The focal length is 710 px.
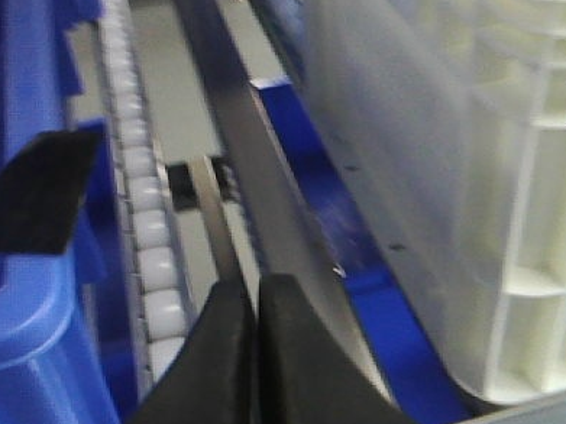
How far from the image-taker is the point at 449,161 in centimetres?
32.1

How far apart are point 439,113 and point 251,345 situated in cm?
22.6

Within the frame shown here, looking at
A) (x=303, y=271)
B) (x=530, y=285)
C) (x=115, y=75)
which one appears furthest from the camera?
(x=115, y=75)

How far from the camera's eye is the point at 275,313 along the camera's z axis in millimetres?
105

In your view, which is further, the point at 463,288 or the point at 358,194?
the point at 358,194

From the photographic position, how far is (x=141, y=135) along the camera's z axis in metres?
0.53

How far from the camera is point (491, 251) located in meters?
0.30

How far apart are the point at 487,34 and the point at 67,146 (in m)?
0.15

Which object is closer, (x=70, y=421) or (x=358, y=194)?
(x=70, y=421)

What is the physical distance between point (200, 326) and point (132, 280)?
34.4 centimetres

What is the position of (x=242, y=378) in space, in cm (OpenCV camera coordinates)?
(-0.5, 2.2, 9.6)

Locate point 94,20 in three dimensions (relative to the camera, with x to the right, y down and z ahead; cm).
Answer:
(-17.4, -17.7, 64.6)

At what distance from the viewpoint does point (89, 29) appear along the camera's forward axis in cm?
65.2

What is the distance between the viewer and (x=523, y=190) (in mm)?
272

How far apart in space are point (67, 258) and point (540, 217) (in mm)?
178

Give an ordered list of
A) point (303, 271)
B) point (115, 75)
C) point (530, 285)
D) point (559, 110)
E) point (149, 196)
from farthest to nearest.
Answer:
1. point (115, 75)
2. point (149, 196)
3. point (303, 271)
4. point (530, 285)
5. point (559, 110)

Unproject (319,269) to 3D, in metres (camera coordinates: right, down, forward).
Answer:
(0.019, 0.031, 0.392)

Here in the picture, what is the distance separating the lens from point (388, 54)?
359 millimetres

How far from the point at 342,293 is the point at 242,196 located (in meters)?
0.10

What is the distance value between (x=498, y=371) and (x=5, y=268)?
9.23 inches

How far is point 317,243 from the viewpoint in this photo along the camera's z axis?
40.7 cm

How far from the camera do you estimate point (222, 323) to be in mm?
101

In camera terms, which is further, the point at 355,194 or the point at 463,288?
the point at 355,194
